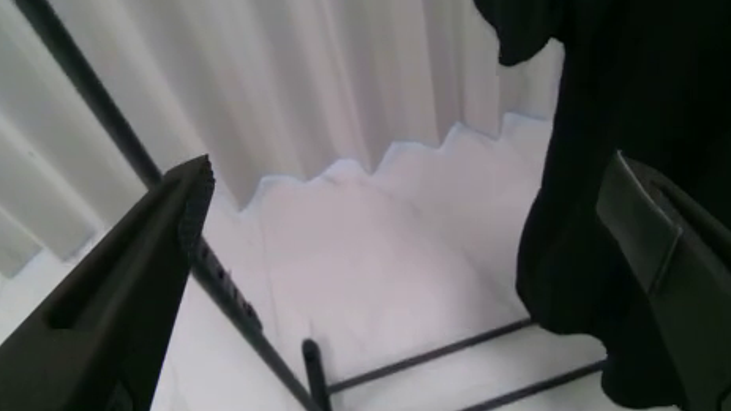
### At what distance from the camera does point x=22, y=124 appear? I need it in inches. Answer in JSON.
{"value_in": 47.3}

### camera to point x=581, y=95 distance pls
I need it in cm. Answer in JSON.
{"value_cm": 55.1}

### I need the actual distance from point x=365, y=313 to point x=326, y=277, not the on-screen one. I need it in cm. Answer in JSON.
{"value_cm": 15.1}

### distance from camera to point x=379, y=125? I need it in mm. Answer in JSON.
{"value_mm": 1522}

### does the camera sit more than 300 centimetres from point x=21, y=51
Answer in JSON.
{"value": false}

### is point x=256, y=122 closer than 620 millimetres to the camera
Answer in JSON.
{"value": false}

